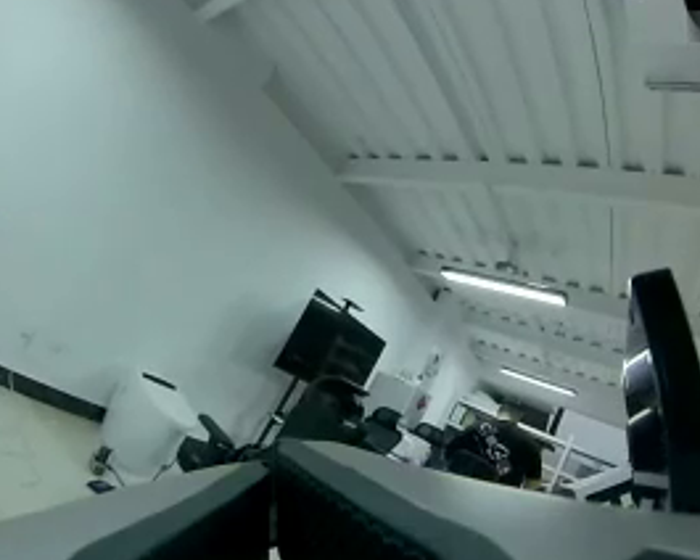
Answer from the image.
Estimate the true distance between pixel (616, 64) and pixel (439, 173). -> Roughly 1.45 m.
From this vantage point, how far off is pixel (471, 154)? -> Roughly 2.73 m.
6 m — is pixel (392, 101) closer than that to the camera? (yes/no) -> Yes.
